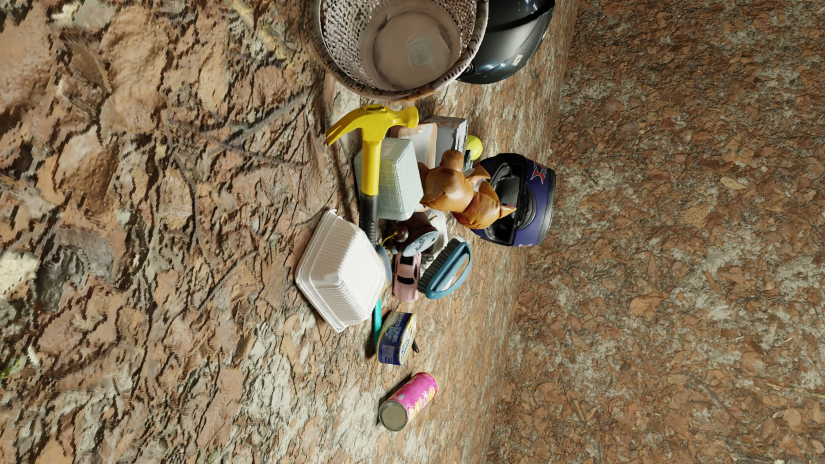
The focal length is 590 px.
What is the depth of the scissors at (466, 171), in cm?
126.1
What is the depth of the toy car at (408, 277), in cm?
120.5
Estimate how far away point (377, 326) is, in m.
1.145
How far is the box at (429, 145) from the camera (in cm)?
118.2
